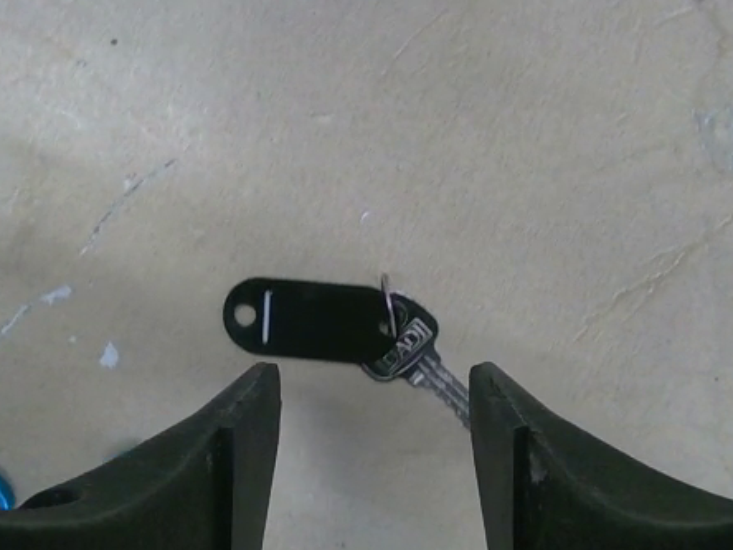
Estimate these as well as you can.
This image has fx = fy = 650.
<question>What depth does the camera see the spot at pixel (180, 441) at in mm? Digits only.</question>
<answer>96</answer>
<question>What depth does the camera see the spot at pixel (722, 149) at in mm? Digits only.</question>
<answer>178</answer>
<question>What depth does the camera see the spot at pixel (415, 241) at in mm? Digits only.</question>
<answer>180</answer>
<question>What depth does the camera see the spot at pixel (364, 101) at in mm? Digits only.</question>
<answer>174</answer>
